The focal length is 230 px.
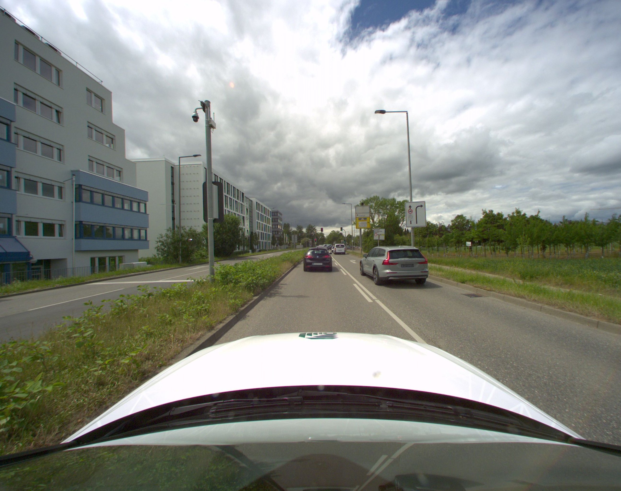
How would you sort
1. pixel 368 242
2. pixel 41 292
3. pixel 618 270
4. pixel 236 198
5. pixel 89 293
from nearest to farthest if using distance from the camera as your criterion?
pixel 89 293 → pixel 41 292 → pixel 618 270 → pixel 368 242 → pixel 236 198

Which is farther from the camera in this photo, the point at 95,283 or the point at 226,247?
the point at 226,247

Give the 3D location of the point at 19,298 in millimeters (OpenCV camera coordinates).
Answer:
(-10675, 1926, 8400)

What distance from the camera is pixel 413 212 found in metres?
14.8

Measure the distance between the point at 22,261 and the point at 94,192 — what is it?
10119mm

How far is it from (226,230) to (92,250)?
13917 mm

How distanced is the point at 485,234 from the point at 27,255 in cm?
4508

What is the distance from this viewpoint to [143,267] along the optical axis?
54.1 feet

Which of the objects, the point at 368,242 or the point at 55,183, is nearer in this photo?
the point at 55,183

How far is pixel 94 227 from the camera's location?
82.2 feet

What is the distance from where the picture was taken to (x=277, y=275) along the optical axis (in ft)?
31.1

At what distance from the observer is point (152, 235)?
44.1 meters

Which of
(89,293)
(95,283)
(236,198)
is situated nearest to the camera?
(89,293)

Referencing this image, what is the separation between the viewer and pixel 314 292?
7645 millimetres

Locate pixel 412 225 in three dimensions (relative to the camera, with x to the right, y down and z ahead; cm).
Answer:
(610, -114, 1448)

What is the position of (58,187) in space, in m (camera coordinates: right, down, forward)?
(-24.74, -5.42, 22.40)

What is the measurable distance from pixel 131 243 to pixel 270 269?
3015 centimetres

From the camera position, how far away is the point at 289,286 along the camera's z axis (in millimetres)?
8699

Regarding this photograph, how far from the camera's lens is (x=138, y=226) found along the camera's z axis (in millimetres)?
30681

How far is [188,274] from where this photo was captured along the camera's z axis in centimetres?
1419

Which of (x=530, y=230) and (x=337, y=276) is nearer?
(x=337, y=276)

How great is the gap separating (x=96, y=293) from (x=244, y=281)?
6.20 meters

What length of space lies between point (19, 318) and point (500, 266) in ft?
76.1
